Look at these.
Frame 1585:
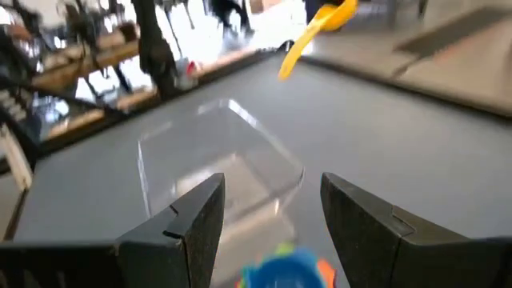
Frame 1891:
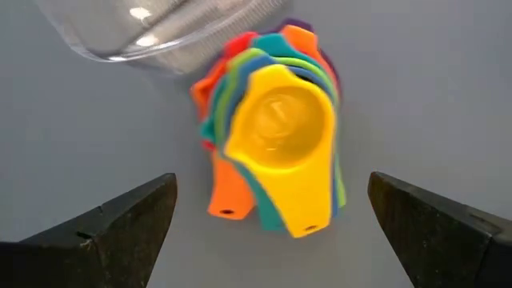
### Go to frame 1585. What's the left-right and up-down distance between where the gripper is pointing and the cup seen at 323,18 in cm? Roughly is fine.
right 7; up 9

